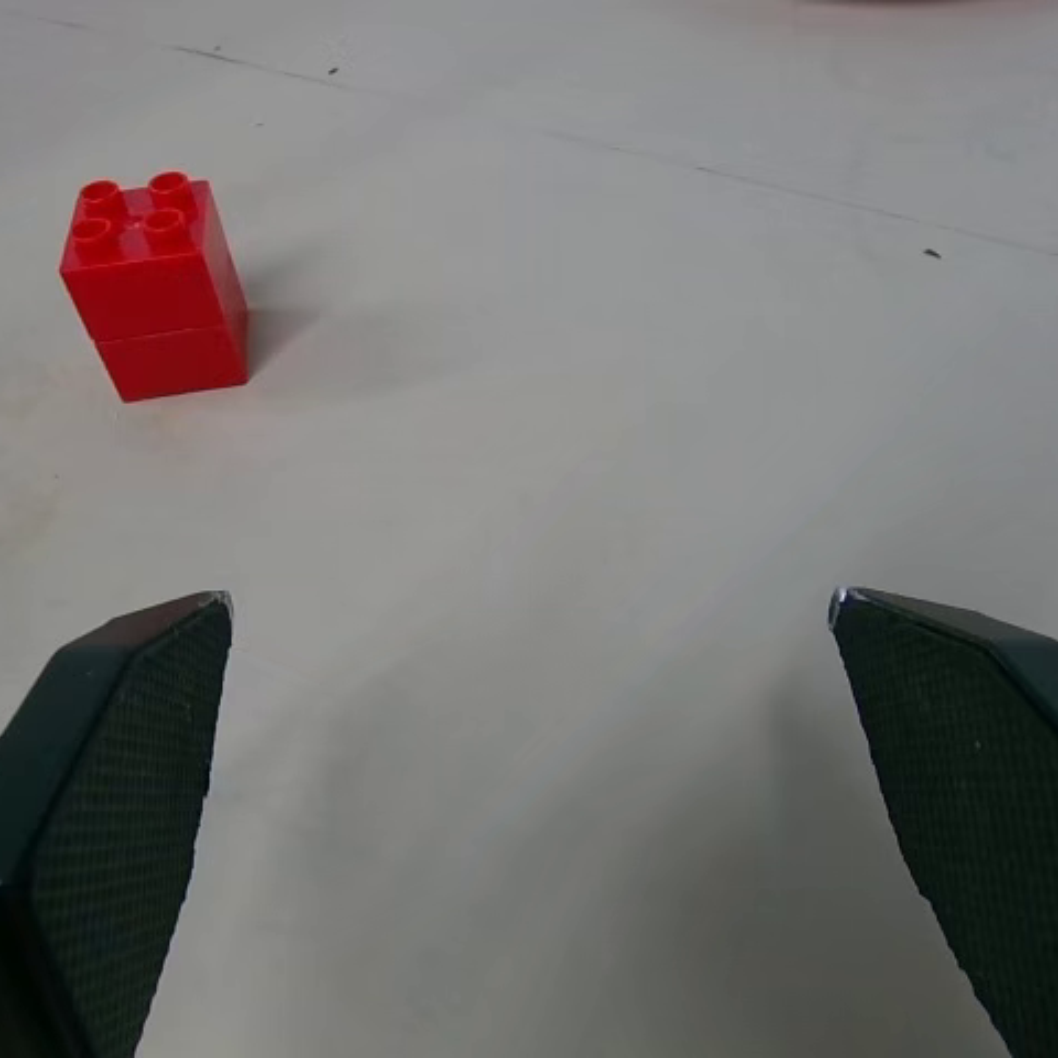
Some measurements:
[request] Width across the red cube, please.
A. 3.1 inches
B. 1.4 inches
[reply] B. 1.4 inches
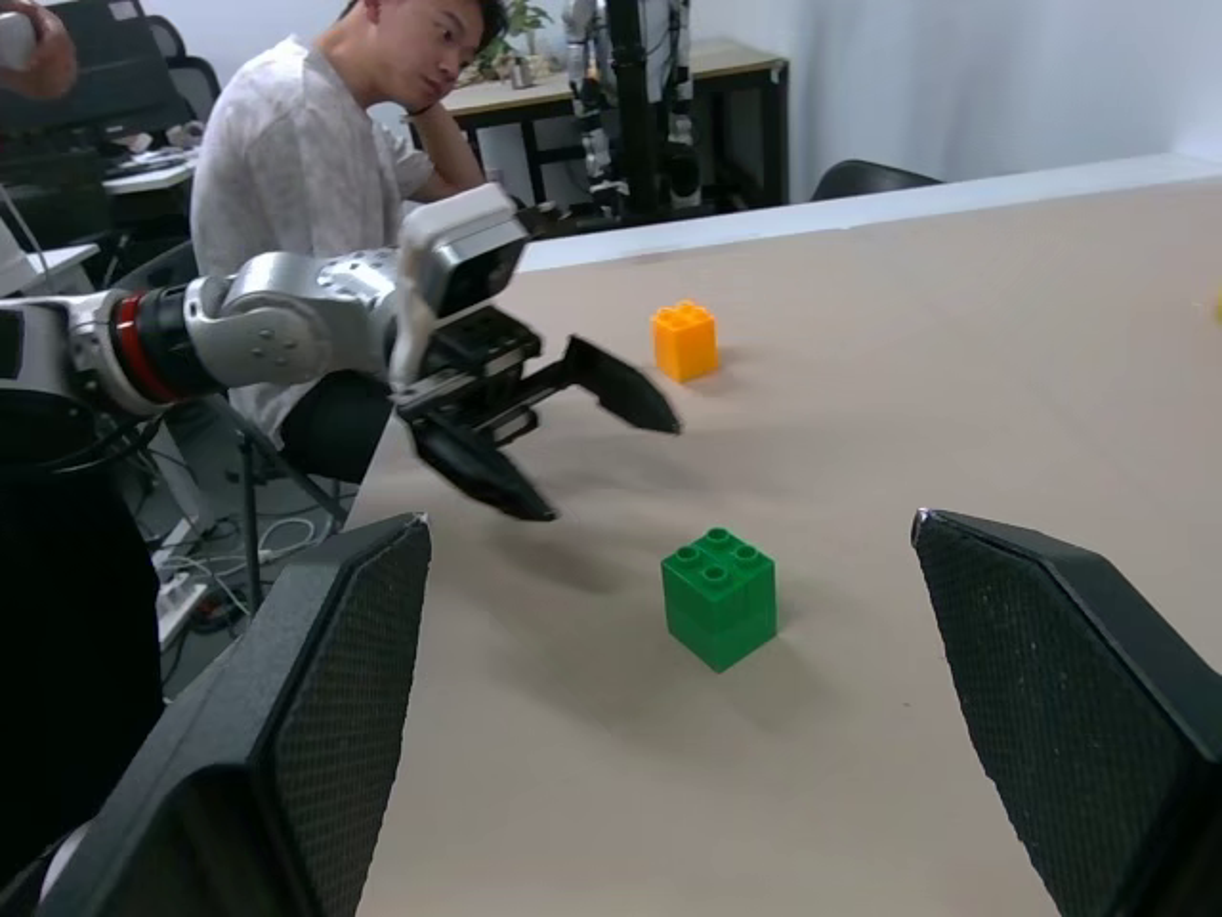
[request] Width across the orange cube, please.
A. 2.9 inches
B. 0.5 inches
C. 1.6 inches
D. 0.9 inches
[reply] C. 1.6 inches
